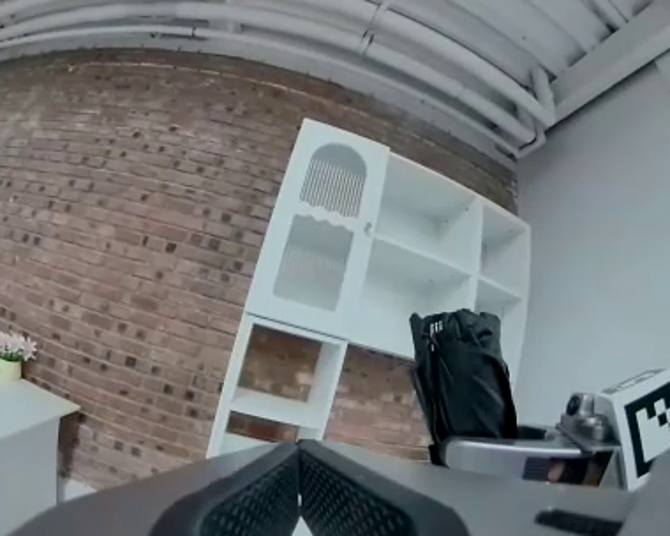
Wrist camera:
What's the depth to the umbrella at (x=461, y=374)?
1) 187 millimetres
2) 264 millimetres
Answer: 1)
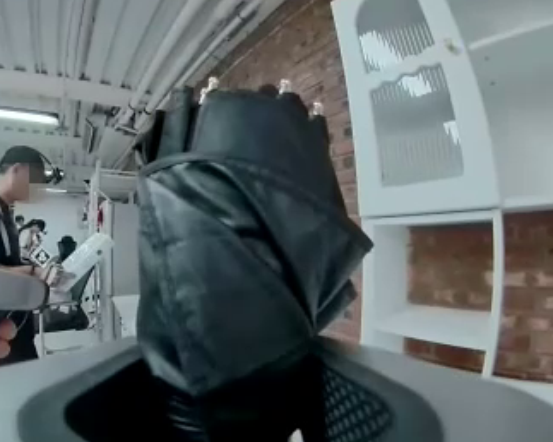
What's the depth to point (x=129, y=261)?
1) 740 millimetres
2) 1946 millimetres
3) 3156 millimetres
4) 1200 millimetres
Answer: 2)
